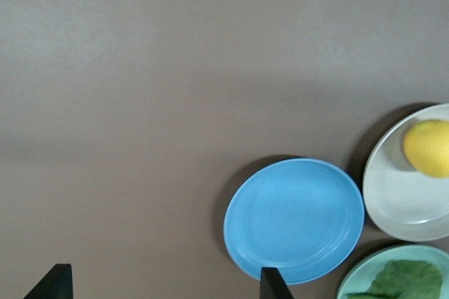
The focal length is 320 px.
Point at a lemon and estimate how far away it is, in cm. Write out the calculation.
Pixel: (427, 147)
Edges: (425, 120), (425, 174)
Apparent size = 174 - 120 = 54 px
Real size: about 6.9 cm
Depth = focal length * real size / apparent size = 320 * 6.9 / 54 = 40.9 cm
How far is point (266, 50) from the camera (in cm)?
40.3
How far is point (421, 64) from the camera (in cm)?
41.1
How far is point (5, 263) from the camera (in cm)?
48.8
